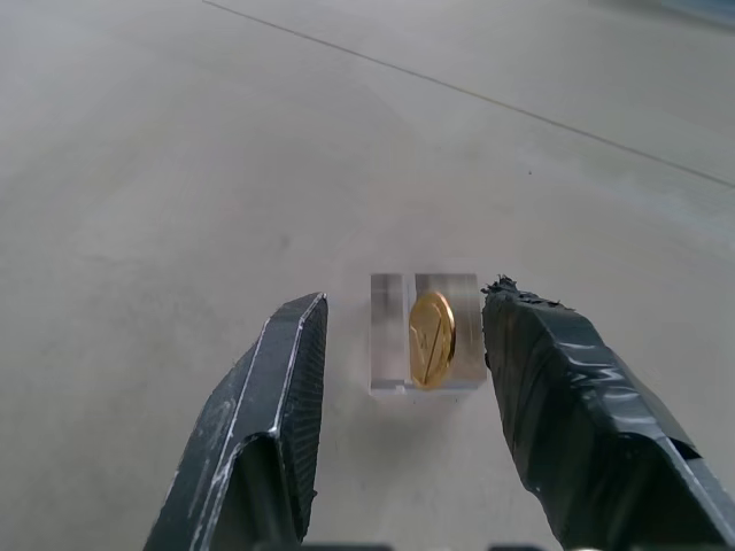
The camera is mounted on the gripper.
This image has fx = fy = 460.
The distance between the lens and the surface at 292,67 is 0.208 m.
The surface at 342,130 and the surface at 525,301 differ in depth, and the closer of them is the surface at 525,301.
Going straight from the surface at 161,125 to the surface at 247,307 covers 0.094 m.
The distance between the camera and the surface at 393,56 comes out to 0.212 m.
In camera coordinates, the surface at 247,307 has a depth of 0.148 m.
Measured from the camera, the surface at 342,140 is 0.186 m away.
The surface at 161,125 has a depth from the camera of 0.186 m.
